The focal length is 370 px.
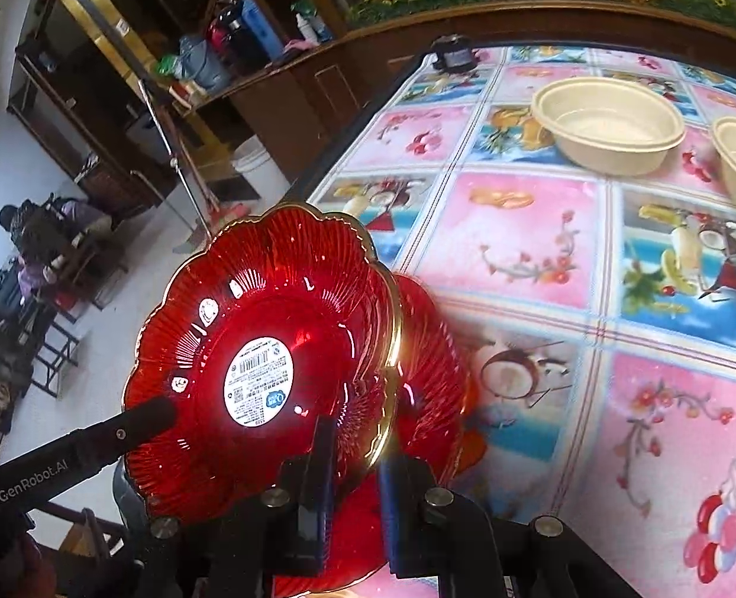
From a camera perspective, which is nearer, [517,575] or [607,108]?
[517,575]

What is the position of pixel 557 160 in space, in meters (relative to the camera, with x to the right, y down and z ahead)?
(0.173, -0.129, 0.283)

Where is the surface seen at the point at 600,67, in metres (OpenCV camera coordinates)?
(0.339, -0.344, 0.368)

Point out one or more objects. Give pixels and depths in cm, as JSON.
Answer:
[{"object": "table", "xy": [549, 233], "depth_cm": 24.1}]

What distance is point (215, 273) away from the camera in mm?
179

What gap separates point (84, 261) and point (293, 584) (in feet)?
10.846

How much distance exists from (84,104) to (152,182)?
121.5 centimetres

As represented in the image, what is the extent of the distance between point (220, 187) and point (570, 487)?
2.694 meters

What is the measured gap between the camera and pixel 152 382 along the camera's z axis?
167mm

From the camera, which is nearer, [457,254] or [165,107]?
[457,254]

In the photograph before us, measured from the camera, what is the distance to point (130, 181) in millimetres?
2984

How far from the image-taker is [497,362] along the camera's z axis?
7.97 inches

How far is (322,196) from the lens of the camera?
15.42 inches

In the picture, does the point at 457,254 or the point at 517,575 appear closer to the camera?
the point at 517,575

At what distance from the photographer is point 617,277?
0.199 m

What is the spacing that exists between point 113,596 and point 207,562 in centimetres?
2.3

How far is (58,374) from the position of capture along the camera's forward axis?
2.281 meters

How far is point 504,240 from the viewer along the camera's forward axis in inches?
10.04
